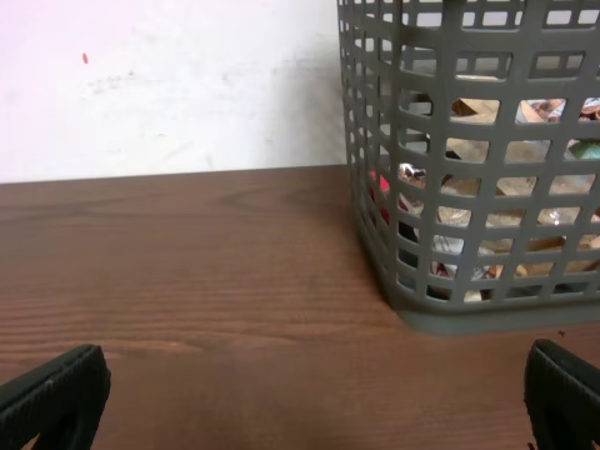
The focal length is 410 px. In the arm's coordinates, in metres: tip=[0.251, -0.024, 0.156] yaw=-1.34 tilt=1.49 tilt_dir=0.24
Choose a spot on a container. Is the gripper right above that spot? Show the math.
Container: at (521, 288)
Where the gripper would land: below the image
Offset right in the image ≈ 0.165 m
Offset up in the image ≈ 0.172 m
Image right, in the arm's axes = (cos(yaw), sin(yaw)) = (cos(-1.34), sin(-1.34)) = (0.229, -0.973)
Image up, in the arm's axes = (-sin(yaw), cos(yaw)) = (0.973, 0.229)
Move = offset right × image right + offset up × image up = 0.165 × (0.229, -0.973) + 0.172 × (0.973, 0.229) = (0.205, -0.121) m
Goal = tip + move = (0.251, -0.024) + (0.205, -0.121) = (0.456, -0.145) m
Length of the move = √(0.205² + (-0.121)²) = 0.238 m
Lined up (within 0.02 m)? 0.238 ≥ 0.02, so no
